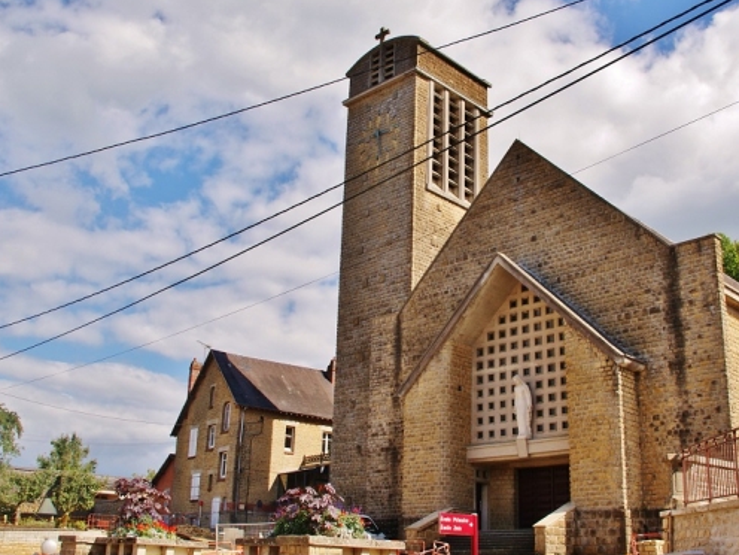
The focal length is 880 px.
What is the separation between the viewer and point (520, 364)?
22479mm

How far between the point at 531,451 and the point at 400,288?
23.3 ft

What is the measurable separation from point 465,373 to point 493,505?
347 cm

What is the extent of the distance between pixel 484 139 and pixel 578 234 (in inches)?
413

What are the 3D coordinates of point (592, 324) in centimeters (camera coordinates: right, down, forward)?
(536, 113, 2083)

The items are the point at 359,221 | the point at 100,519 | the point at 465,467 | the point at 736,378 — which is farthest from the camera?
the point at 100,519

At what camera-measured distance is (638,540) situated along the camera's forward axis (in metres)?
18.2

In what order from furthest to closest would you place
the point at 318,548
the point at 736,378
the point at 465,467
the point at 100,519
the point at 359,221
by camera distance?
the point at 100,519 → the point at 359,221 → the point at 465,467 → the point at 736,378 → the point at 318,548

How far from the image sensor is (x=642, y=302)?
799 inches

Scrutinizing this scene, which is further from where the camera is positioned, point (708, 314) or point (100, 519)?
point (100, 519)

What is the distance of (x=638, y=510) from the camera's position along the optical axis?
1864cm

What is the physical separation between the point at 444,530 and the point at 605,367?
9.68 meters

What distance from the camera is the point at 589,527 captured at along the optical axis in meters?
18.7

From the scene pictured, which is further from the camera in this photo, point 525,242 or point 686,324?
point 525,242

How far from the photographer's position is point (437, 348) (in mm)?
22963

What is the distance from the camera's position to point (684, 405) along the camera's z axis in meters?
18.9

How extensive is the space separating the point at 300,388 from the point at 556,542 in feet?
87.0

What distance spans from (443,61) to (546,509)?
1559cm

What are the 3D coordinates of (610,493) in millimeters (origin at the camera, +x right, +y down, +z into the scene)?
(5198, 4653, 18693)

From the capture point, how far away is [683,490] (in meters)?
14.0

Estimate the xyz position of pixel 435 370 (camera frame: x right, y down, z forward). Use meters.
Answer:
(1.75, 2.45, 22.97)

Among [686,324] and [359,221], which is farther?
[359,221]

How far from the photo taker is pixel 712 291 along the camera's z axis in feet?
62.1
